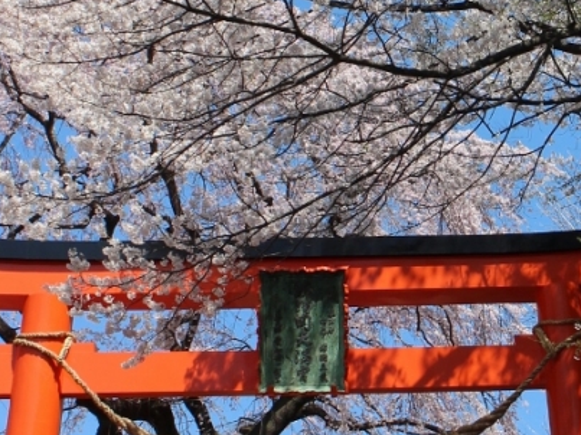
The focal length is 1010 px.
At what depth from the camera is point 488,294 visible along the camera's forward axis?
5.33 meters

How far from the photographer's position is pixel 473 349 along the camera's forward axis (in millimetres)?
5195

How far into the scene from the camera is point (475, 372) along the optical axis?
516 centimetres

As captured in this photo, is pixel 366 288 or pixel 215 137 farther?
pixel 366 288

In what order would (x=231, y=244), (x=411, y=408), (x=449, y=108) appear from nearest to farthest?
(x=449, y=108), (x=231, y=244), (x=411, y=408)

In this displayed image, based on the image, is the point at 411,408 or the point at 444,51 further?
the point at 411,408

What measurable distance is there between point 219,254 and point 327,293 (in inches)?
26.6

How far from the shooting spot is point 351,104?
4206 mm

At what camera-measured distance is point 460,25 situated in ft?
14.9

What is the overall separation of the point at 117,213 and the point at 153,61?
4.28ft

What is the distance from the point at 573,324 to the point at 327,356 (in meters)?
1.25

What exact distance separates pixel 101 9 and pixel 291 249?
1519 millimetres

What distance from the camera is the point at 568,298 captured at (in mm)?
5174

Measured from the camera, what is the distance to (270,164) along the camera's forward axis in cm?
714

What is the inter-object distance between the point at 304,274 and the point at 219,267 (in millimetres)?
497

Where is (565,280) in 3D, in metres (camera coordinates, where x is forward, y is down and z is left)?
(5.23, 0.33, -1.44)

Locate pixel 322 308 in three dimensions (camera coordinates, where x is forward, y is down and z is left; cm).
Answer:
(529, 48, -17)

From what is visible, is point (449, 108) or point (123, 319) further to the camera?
point (123, 319)

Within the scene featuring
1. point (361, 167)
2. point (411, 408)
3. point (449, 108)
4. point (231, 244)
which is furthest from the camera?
point (411, 408)

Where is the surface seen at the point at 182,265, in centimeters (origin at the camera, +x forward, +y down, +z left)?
(505, 24, 54)

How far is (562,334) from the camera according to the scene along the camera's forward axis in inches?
199

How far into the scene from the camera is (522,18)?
159 inches

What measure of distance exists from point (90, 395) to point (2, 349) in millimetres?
621
